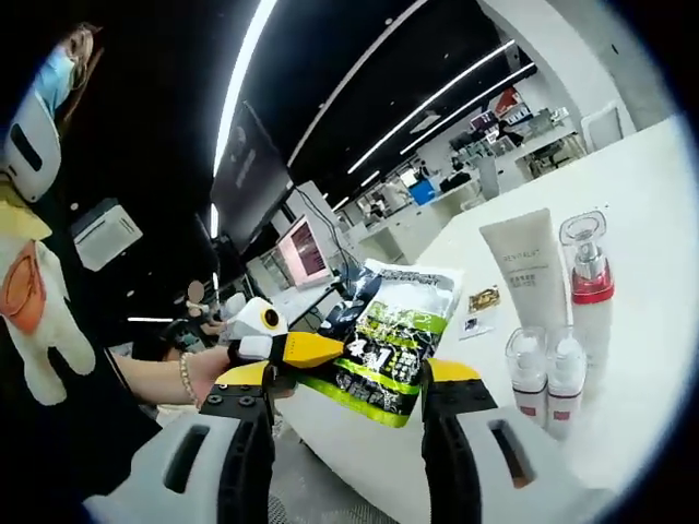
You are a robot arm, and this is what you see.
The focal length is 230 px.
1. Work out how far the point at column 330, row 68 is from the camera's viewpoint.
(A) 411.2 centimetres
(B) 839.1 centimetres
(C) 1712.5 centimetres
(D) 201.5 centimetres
D
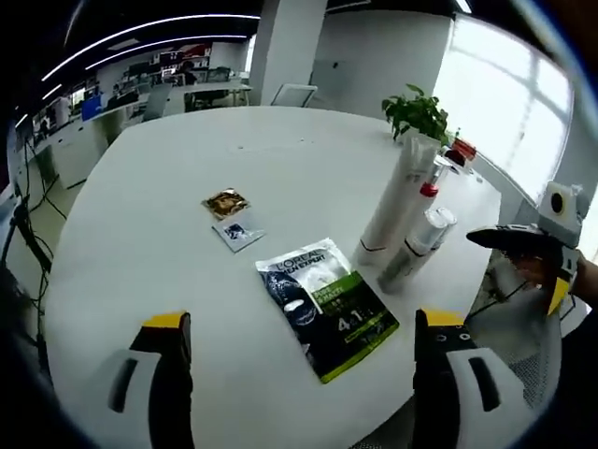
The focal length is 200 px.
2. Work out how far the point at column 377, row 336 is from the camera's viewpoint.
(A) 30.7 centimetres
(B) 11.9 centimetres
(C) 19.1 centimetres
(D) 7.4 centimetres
C
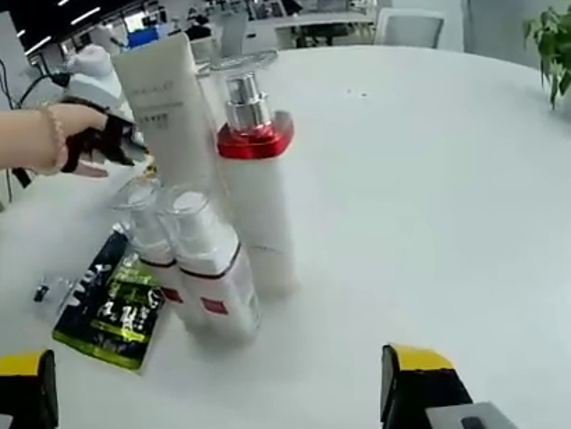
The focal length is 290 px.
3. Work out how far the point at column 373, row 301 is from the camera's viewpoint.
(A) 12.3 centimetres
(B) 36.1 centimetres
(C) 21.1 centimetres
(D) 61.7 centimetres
C
